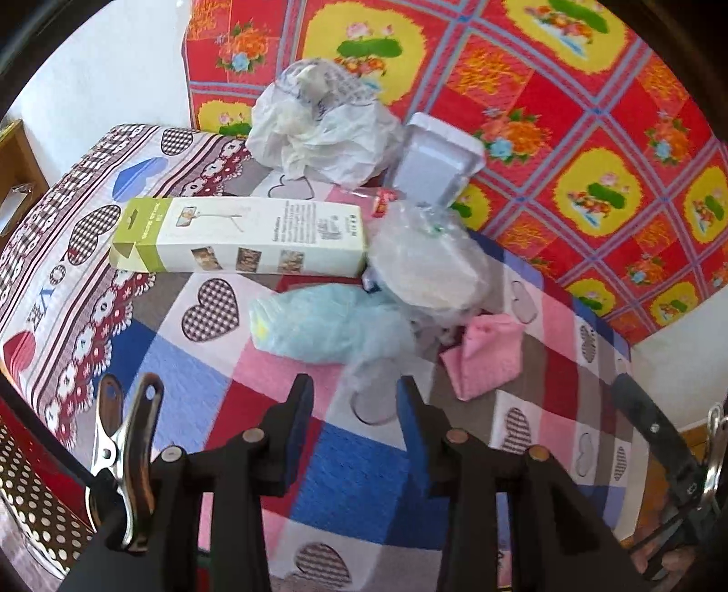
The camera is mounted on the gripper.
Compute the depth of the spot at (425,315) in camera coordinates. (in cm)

Depth: 21.1 cm.

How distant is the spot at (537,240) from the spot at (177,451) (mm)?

They're about 400 mm apart.

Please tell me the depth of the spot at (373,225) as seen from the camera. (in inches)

Roughly 9.3 in.

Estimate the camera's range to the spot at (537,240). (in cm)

Somewhere near 30.0 cm.

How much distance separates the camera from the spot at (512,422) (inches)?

About 8.9 in.

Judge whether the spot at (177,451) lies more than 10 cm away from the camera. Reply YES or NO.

NO

